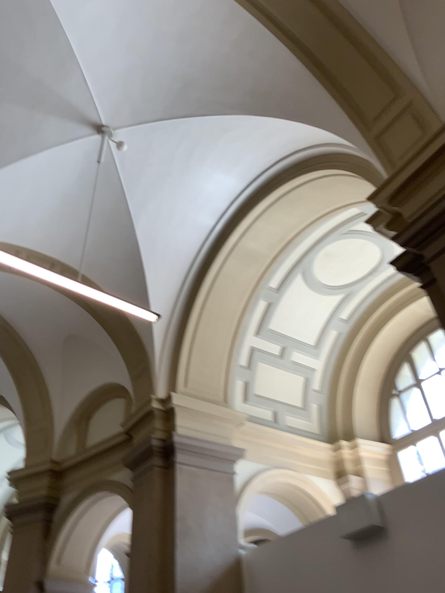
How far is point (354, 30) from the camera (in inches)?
161

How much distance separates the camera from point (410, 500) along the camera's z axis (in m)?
4.01

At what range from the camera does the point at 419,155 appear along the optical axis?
355cm

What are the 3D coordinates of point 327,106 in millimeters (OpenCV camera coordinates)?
(925, -1688, 4402)

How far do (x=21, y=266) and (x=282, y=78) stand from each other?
289 centimetres

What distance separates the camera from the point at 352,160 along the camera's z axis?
14.7 feet

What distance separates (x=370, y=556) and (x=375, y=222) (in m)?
2.76

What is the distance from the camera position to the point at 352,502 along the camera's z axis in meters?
4.43

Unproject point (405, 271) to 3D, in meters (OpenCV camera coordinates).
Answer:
(1.37, -0.18, 3.69)

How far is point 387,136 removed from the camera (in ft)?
13.0

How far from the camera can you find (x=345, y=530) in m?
4.28

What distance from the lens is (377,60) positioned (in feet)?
13.2

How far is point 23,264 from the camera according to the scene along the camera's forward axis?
3789 mm

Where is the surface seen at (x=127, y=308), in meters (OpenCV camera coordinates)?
(-0.81, 0.11, 4.16)
